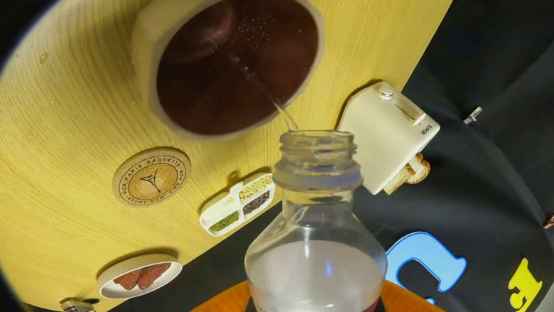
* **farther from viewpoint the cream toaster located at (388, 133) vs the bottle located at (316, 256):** the cream toaster
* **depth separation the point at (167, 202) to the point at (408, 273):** 25.1 cm
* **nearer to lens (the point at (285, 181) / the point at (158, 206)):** the point at (285, 181)
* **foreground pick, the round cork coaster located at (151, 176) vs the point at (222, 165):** the round cork coaster located at (151, 176)
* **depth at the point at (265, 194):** 42.4 cm
